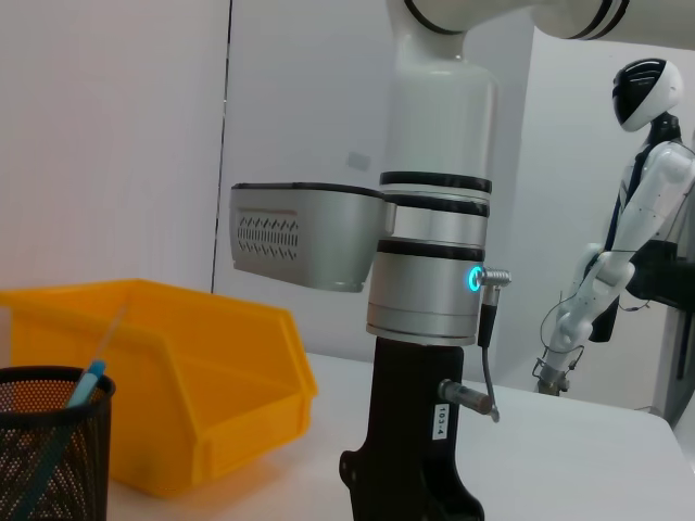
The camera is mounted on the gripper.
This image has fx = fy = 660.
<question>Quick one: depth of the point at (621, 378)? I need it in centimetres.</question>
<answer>252.8 centimetres</answer>
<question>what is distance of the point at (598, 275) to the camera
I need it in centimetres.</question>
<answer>185.2 centimetres</answer>
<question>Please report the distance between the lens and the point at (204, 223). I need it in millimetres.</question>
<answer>889 millimetres</answer>
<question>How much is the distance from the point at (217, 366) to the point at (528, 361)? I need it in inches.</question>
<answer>87.4 inches</answer>
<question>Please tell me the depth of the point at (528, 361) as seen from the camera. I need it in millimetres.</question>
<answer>2602 millimetres</answer>
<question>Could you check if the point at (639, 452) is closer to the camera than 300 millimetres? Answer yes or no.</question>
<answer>no</answer>
